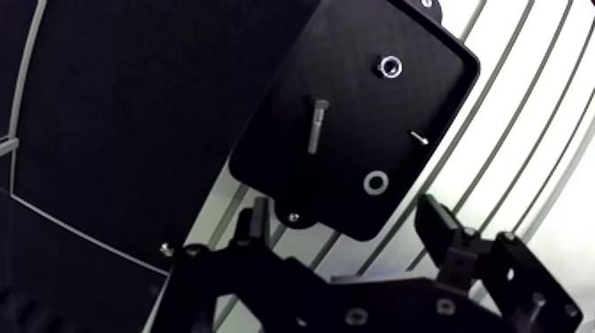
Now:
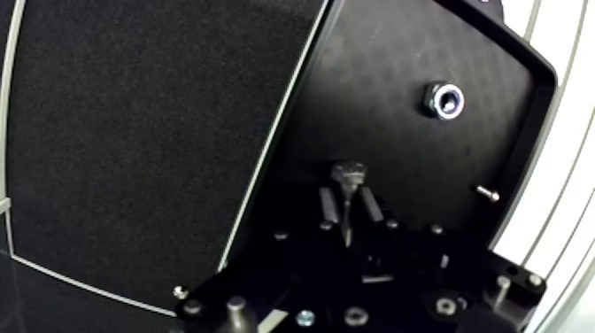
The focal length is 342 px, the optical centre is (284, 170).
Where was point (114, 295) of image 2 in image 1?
[103, 243]
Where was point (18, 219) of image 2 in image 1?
[22, 160]
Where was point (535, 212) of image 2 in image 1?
[463, 166]
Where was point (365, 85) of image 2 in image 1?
[337, 49]
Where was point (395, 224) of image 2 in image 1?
on the gripper
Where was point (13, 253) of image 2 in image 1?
[13, 192]
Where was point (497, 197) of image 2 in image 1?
[426, 142]
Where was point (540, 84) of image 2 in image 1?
[468, 69]
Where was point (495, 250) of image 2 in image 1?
[428, 189]
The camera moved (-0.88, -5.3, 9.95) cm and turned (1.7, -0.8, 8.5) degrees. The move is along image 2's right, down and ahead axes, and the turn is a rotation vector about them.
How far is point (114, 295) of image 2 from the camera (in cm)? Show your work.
Match in image 1: (103, 243)
Lens distortion: too large to triangulate
Depth by eye ~ 134.3 cm
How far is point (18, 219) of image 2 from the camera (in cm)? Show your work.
Match in image 1: (22, 160)
Lens distortion: too large to triangulate
Depth by eye ~ 119.6 cm
